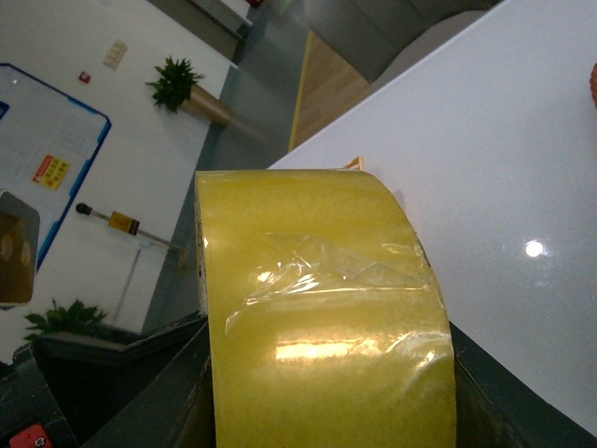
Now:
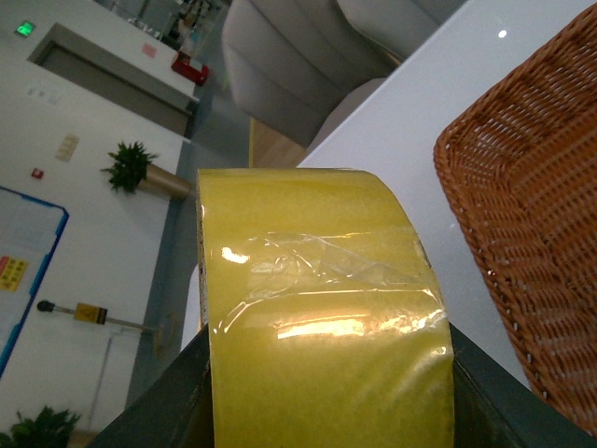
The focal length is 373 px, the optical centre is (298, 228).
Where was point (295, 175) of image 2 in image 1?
moved
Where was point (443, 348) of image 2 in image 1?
on the gripper
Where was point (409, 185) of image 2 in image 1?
[522, 117]
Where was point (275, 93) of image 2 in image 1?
[350, 15]
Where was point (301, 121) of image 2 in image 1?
[372, 52]
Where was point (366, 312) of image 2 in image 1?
moved
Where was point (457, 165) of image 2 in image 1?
out of view
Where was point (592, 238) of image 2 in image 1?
out of view
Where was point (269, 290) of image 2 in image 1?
moved
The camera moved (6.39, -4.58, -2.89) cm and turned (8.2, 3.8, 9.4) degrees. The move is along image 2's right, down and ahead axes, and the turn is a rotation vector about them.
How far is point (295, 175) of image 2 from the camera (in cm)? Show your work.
In image 1: it moved, so can't triangulate
Depth ≈ 10.0 cm
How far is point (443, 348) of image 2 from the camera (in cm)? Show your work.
In image 1: it moves with the camera, so can't triangulate
Depth ≈ 7.8 cm
